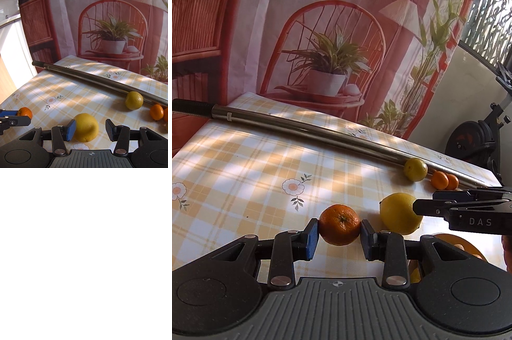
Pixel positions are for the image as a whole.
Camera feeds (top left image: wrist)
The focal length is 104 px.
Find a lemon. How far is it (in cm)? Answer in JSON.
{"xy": [86, 127], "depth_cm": 17.9}
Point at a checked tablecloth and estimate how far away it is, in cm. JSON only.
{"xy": [70, 97], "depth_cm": 30.6}
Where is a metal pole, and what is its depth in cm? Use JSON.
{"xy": [109, 82], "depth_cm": 30.3}
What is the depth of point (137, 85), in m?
0.328
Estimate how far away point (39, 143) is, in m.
0.065
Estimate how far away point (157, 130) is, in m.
0.205
